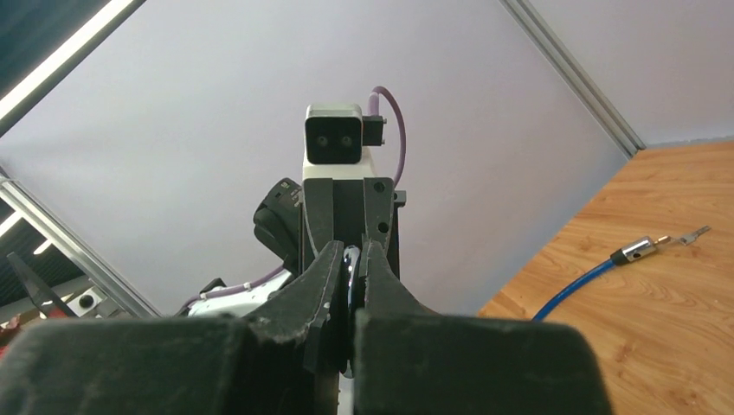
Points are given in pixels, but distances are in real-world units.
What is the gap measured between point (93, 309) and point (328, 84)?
650mm

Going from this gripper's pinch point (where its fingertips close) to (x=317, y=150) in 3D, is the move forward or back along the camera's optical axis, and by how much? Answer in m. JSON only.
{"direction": "forward", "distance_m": 0.128}

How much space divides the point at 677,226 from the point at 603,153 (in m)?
0.329

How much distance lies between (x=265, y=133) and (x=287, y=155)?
0.064m

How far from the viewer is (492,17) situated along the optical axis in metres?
0.809

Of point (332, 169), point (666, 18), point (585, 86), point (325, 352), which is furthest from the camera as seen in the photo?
point (585, 86)

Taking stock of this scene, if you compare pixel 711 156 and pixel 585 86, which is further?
pixel 585 86

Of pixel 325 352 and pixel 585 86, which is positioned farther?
pixel 585 86

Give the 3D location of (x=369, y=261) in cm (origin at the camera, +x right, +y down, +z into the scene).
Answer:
(0.2, 1.7, 11.5)

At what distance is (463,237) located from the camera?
827 millimetres

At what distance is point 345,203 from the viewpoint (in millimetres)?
264

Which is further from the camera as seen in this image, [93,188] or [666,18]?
[93,188]

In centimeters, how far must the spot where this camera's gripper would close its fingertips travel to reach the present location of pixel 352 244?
10.9

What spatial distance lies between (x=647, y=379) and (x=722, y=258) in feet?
0.633

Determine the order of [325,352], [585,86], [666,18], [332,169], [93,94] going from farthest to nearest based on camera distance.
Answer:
[585,86] > [93,94] > [666,18] > [332,169] > [325,352]

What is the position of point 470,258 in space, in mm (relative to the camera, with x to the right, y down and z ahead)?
(240, 118, 831)

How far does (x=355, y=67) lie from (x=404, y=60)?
10.8 cm

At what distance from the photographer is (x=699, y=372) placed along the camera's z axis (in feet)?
1.290

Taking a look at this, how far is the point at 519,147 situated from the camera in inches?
32.70

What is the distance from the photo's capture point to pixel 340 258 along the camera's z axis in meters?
0.119

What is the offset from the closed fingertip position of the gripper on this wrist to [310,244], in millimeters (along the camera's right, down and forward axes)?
(-29, 8, 96)

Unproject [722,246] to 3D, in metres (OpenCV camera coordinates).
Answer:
(0.472, 0.054, 0.484)

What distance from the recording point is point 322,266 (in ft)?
0.363

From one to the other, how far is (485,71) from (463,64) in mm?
51

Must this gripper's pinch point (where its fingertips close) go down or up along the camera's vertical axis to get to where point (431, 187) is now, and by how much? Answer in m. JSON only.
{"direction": "up", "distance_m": 0.058}

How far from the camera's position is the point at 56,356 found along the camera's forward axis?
32mm

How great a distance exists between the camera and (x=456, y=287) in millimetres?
830
